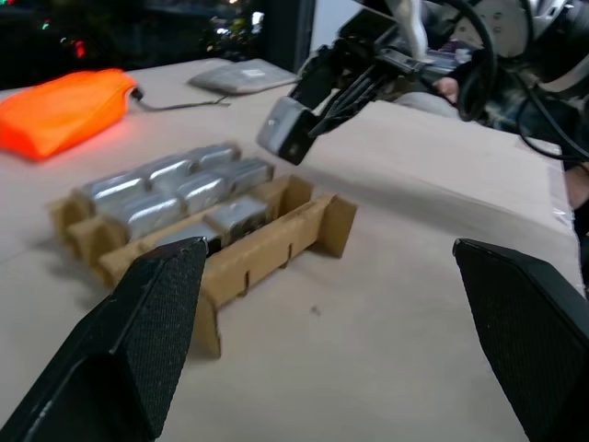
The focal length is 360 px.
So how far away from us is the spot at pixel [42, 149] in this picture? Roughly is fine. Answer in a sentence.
The spot at pixel [42, 149] has a depth from the camera of 15 inches.
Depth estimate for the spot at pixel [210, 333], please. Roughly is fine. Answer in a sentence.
The camera sees the spot at pixel [210, 333] at a depth of 8 inches.
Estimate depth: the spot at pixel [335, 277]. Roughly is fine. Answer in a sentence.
The camera sees the spot at pixel [335, 277] at a depth of 11 inches.
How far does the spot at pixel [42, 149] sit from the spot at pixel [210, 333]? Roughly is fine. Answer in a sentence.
The spot at pixel [42, 149] lies at a distance from the spot at pixel [210, 333] of about 12 inches.
